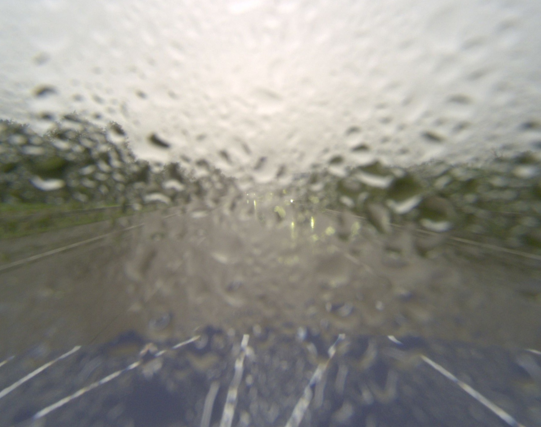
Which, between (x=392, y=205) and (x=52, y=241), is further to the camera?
(x=392, y=205)

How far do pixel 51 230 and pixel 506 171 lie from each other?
62.7 feet

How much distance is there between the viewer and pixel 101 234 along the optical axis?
37.6ft

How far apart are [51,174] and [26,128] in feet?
40.4

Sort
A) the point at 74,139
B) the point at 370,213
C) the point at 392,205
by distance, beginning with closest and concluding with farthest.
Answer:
the point at 392,205, the point at 370,213, the point at 74,139

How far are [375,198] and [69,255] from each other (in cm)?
1497

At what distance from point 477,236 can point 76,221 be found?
18.4 meters

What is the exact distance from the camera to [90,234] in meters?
11.5

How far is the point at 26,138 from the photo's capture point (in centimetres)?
5405

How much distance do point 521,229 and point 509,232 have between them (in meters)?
0.52

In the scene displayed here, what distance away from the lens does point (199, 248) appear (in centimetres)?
844

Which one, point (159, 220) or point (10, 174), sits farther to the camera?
point (10, 174)

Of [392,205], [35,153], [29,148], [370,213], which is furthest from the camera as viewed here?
[35,153]

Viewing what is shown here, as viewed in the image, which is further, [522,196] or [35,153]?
[35,153]

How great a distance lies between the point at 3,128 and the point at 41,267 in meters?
71.0

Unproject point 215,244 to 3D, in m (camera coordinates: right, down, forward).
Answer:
(-1.79, 0.96, 8.80)

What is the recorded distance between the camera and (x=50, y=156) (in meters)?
52.1

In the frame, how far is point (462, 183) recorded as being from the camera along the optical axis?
477 inches

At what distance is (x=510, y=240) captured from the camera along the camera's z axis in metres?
8.09

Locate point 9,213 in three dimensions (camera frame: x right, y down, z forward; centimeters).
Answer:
(-1528, 3, 1521)

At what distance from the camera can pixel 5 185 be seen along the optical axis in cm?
5811

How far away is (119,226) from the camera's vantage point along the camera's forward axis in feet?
46.2

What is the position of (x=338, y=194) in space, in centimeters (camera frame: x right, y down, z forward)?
(537, -159, 2332)
